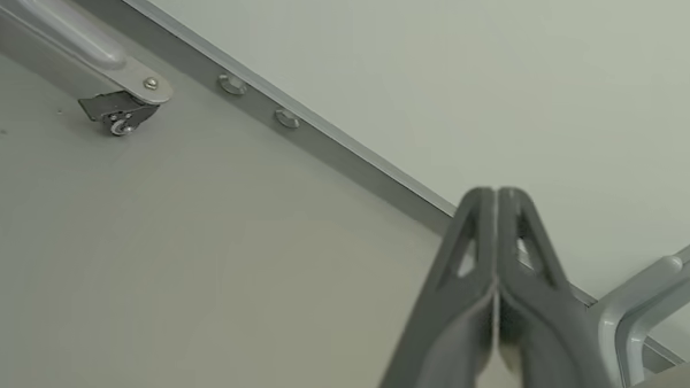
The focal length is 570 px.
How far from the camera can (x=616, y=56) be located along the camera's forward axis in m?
0.630

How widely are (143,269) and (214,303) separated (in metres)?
0.077

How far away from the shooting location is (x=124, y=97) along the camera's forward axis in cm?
66.8

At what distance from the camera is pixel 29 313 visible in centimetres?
55.0

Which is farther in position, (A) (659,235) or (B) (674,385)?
(A) (659,235)

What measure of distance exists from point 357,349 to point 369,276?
0.359 ft

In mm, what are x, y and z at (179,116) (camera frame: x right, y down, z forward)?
(-201, -98, 767)

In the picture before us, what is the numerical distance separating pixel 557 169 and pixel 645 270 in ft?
0.819

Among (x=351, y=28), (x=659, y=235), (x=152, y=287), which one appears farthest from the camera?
(x=659, y=235)

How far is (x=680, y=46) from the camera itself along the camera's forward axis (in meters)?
0.602

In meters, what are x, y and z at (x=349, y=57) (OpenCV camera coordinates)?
(0.006, -0.171, 0.722)

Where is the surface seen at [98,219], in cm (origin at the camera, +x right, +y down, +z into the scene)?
(-24.1, 2.5, 63.1)

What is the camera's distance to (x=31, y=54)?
69.6cm

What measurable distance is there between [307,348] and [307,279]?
8.9 cm

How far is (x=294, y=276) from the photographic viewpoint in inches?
27.88

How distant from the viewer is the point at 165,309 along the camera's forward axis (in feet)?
2.000

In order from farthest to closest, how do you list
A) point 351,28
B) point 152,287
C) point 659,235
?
point 659,235, point 351,28, point 152,287

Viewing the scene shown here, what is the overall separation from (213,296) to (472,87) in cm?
38.7

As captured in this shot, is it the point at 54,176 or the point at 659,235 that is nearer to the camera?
the point at 54,176

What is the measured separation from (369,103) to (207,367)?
369 mm

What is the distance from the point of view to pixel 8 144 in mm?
633

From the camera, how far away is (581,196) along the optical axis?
0.770m

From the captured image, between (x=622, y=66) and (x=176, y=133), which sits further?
(x=176, y=133)
